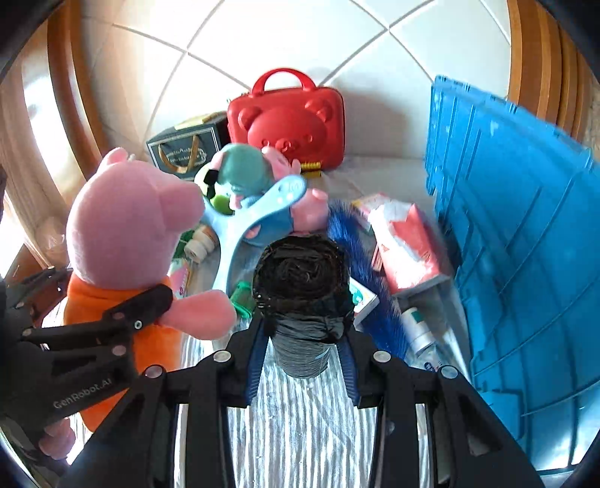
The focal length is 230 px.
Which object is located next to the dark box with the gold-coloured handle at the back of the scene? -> A red case with a bear face is next to the dark box.
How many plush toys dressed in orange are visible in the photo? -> There is one plush toy dressed in orange.
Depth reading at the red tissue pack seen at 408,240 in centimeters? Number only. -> 28.6
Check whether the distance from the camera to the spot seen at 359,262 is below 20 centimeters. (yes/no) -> no
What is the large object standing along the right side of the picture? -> A blue plastic crate
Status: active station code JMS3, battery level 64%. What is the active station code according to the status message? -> JMS3
